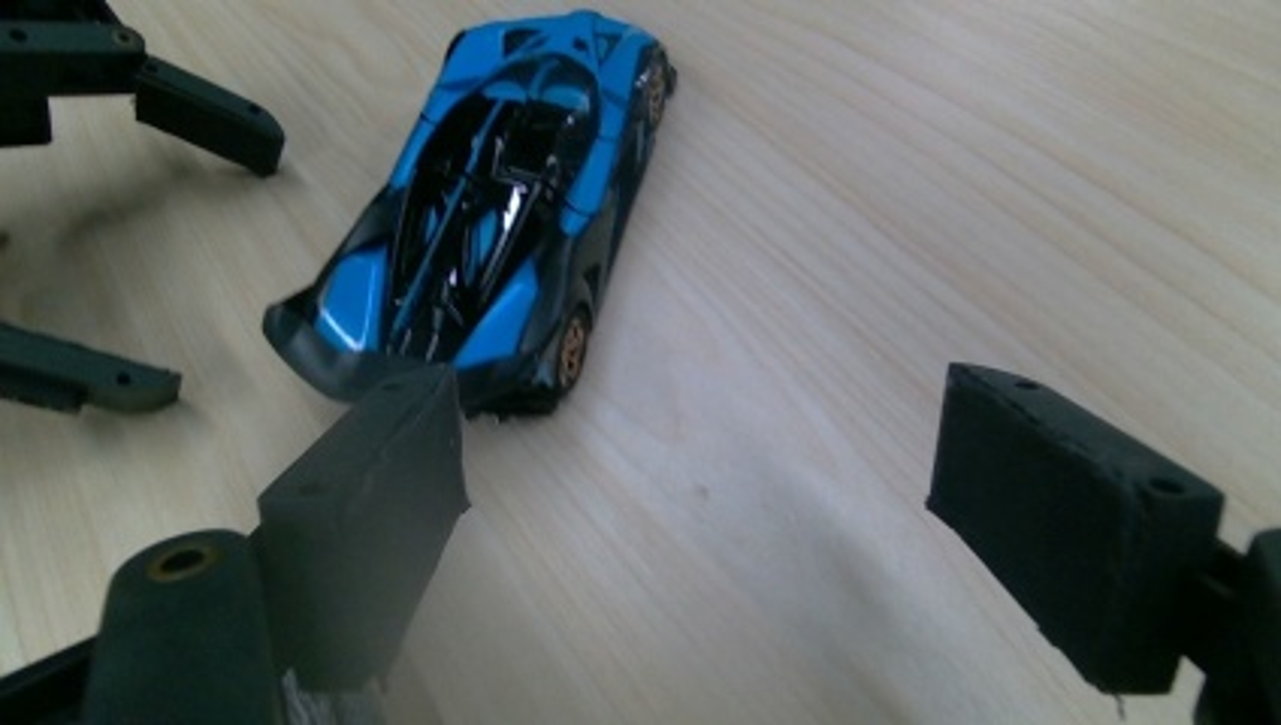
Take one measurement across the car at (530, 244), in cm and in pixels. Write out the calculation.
Physical size ≈ 7.0 cm
Endpoints: (399, 154), (603, 294)
Size in pixels = √((603 − 399)² + (294 − 154)²) = 247 px
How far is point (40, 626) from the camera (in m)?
0.158
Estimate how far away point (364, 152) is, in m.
0.220
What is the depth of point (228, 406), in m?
0.181
